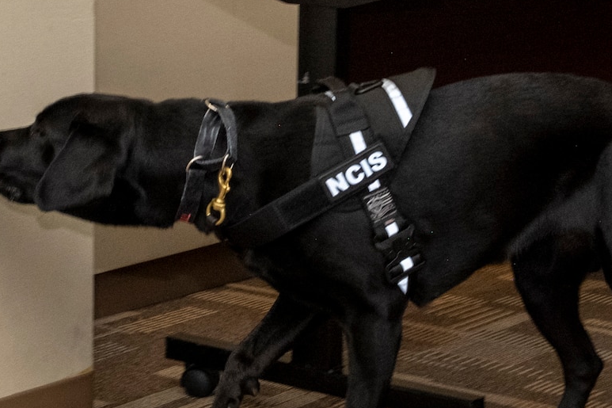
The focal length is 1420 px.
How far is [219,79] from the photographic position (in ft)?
12.1

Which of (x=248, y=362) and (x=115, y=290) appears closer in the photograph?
(x=248, y=362)

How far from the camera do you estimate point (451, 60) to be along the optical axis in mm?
3099

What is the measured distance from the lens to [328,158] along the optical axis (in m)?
2.20

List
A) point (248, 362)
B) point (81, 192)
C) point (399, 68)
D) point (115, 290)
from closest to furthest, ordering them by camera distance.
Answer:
point (81, 192)
point (248, 362)
point (399, 68)
point (115, 290)

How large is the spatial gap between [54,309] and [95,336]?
790 mm

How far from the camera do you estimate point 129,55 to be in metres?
3.43

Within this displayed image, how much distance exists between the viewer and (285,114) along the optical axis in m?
2.23

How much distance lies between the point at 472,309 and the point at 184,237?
2.50 feet

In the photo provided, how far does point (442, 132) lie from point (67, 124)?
23.4 inches

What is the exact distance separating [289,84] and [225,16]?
0.35m

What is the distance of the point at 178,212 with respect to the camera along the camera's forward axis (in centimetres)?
214

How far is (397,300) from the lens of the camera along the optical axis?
2.23m

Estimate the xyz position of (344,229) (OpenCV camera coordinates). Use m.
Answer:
(0.06, 0.04, 2.19)

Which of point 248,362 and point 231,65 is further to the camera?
point 231,65

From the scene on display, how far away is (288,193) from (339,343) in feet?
2.50

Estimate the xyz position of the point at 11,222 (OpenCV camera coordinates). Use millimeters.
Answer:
(-498, 31, 2406)

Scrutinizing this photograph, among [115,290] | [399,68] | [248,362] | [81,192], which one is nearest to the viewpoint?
[81,192]

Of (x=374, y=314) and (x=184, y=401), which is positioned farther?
(x=184, y=401)

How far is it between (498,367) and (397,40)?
744 mm

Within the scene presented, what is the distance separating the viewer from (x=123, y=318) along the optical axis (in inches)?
136

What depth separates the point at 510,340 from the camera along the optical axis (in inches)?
129

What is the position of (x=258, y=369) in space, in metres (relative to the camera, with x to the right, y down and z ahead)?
(-0.08, 0.29, 2.47)
